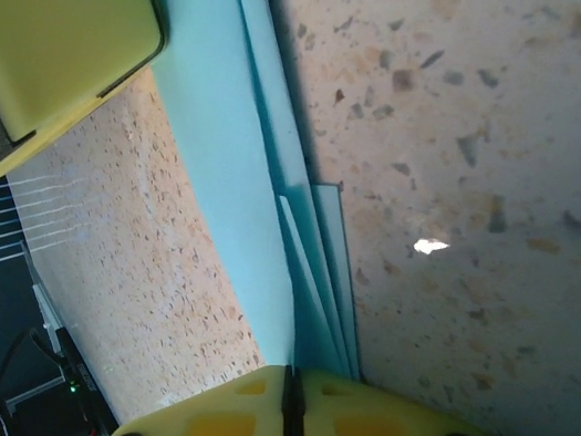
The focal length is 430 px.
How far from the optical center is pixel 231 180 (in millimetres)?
96

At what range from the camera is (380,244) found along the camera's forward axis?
6.8cm

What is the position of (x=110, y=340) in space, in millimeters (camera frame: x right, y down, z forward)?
(-120, 82, 285)

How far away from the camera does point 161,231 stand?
146 millimetres

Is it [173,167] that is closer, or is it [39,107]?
[39,107]

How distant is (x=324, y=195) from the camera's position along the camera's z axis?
0.245 feet

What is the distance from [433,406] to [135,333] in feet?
0.609

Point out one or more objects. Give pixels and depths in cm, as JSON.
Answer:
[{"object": "paper", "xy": [232, 145], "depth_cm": 9.1}]

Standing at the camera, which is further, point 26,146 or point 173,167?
point 173,167

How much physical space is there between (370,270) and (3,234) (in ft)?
2.258

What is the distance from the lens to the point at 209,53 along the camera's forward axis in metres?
0.088

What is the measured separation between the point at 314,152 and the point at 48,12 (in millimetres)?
56

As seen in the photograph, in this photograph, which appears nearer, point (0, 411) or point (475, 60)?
point (475, 60)

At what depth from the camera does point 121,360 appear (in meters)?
0.274

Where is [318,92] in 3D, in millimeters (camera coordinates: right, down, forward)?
(4, -20, 70)

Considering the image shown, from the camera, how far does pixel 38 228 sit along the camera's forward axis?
1.392ft

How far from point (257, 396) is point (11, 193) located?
60.0 cm

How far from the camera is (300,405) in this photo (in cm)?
7.5
